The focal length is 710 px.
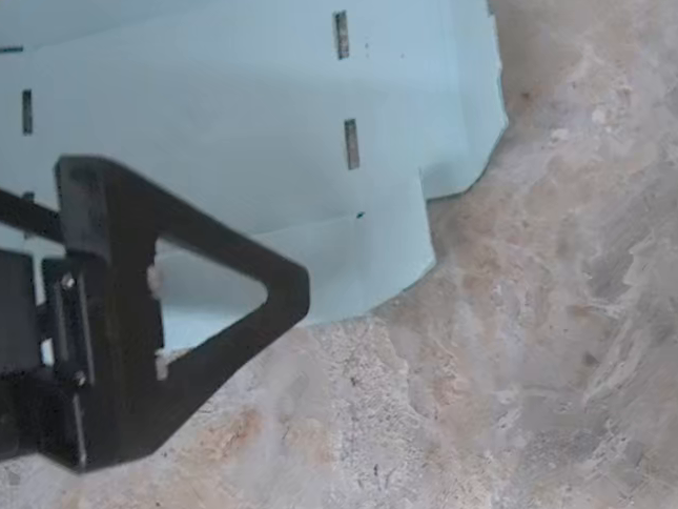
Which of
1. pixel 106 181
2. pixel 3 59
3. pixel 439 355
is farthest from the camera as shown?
pixel 3 59

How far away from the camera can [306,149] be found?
1.046 ft

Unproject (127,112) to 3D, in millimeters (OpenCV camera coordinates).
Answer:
(-85, -51, 360)

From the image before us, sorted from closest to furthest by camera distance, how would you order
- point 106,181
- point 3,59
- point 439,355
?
point 106,181 < point 439,355 < point 3,59

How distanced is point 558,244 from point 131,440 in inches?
6.21

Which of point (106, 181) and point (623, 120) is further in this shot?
point (623, 120)

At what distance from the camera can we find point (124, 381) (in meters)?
0.189

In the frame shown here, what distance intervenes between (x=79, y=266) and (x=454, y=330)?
12.9 centimetres

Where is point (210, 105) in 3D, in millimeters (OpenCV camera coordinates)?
(-49, -54, 345)

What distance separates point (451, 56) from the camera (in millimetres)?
308

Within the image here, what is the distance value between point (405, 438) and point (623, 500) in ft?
0.273

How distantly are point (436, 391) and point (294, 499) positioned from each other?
0.214 feet

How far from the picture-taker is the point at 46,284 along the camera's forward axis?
7.56 inches

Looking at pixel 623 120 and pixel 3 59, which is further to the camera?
pixel 3 59

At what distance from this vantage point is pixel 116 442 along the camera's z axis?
186mm

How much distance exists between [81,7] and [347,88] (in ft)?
0.450

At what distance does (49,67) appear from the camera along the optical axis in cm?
38.5

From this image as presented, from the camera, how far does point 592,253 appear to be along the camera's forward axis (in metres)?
0.256

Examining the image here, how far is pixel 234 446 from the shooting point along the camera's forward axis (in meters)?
0.284

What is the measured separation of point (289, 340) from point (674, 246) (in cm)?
15.1

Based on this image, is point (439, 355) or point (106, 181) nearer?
point (106, 181)

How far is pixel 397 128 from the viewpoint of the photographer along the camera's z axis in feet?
1.004

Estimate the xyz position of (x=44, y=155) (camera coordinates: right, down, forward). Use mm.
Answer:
(-121, -34, 369)
